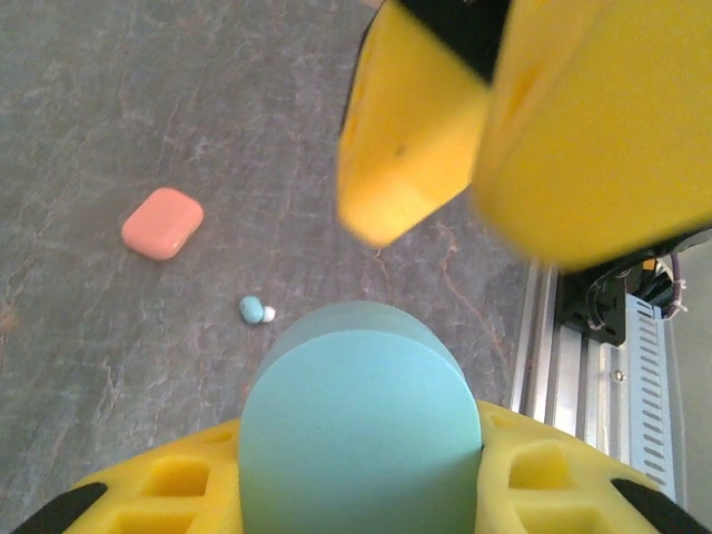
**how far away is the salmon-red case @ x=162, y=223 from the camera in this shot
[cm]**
Estimated at 33.6 cm.

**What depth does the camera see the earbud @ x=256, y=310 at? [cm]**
Maybe 32.8 cm.

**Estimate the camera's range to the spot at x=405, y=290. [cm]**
Somewhere near 38.4 cm.

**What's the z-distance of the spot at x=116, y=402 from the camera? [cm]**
That's 28.5 cm.

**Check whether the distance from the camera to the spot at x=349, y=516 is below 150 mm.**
yep

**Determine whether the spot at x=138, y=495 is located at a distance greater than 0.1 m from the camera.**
nope

